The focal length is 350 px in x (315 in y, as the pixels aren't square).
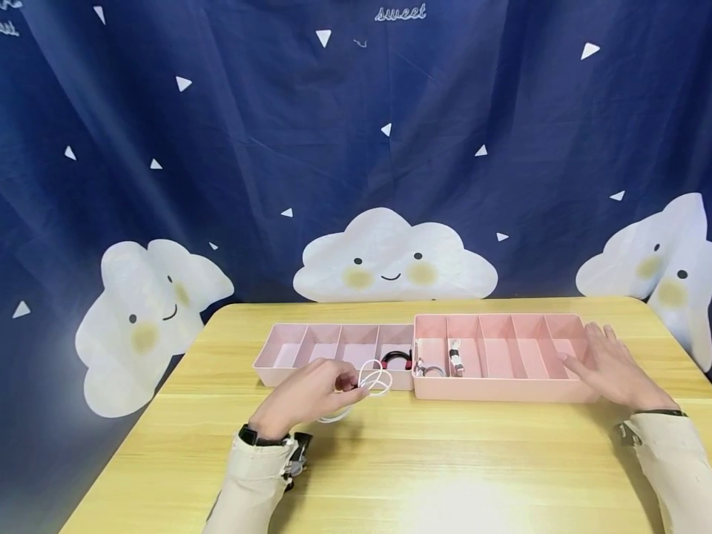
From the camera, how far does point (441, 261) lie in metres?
0.75

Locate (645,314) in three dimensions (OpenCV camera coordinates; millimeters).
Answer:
(601, 109, 661)

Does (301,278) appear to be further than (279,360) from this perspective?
Yes

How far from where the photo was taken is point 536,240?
679 mm

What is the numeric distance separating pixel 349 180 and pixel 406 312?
0.36 metres

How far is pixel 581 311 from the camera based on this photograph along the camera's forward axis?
0.71 metres

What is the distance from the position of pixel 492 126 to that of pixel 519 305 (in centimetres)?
45.3

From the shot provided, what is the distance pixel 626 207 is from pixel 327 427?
0.70 meters

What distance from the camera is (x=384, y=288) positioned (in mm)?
808

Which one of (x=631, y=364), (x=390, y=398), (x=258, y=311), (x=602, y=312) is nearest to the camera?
(x=631, y=364)

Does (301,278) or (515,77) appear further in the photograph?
(301,278)

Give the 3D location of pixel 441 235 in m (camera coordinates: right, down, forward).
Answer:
(0.181, -0.073, 0.718)

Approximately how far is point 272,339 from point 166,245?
320 millimetres

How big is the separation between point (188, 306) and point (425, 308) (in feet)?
1.76

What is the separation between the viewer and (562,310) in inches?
28.44

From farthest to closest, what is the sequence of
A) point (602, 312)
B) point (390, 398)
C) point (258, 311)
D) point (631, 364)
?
point (258, 311), point (602, 312), point (390, 398), point (631, 364)

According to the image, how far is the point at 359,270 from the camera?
0.79 meters

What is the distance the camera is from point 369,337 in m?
0.71

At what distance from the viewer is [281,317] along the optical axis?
2.727 ft

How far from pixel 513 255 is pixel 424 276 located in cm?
19.9

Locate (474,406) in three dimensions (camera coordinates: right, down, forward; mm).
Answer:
(201, 265, 574)

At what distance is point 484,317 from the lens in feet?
2.13
